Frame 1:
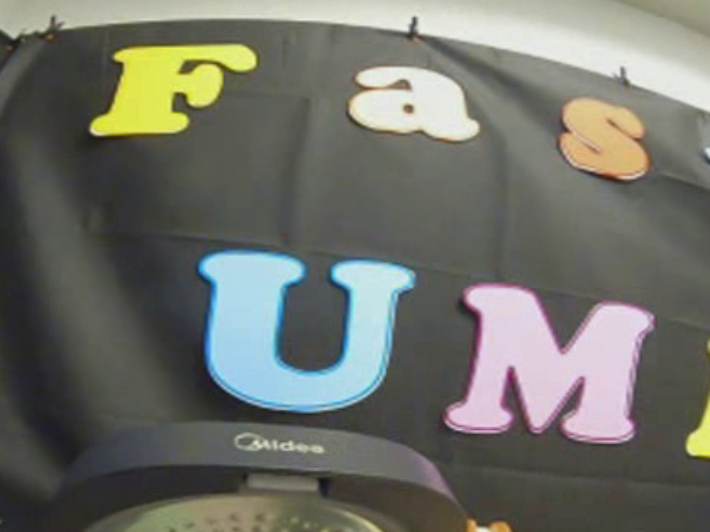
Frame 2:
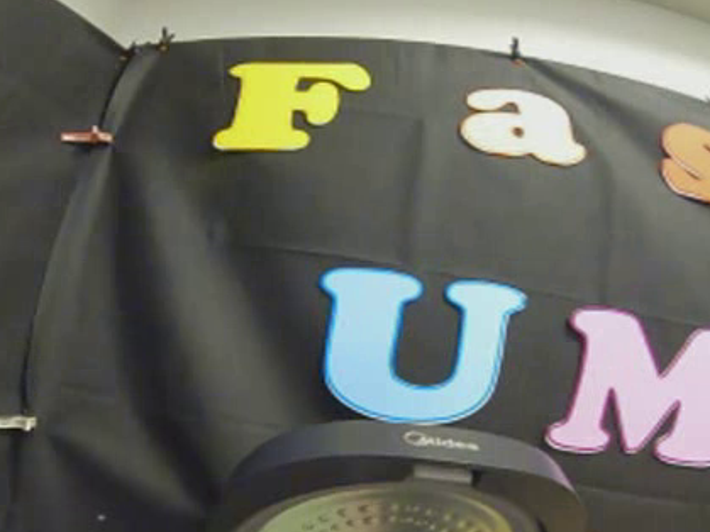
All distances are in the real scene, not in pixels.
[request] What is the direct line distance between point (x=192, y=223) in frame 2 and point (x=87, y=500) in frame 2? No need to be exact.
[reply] 665 millimetres.
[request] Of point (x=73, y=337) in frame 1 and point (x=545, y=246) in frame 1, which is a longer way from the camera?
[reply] Point (x=545, y=246) in frame 1.
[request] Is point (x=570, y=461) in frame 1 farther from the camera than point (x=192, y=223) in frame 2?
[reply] Nope.
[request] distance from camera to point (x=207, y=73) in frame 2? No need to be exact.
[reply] 1076 millimetres.
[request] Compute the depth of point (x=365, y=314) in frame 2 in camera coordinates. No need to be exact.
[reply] 910 millimetres.
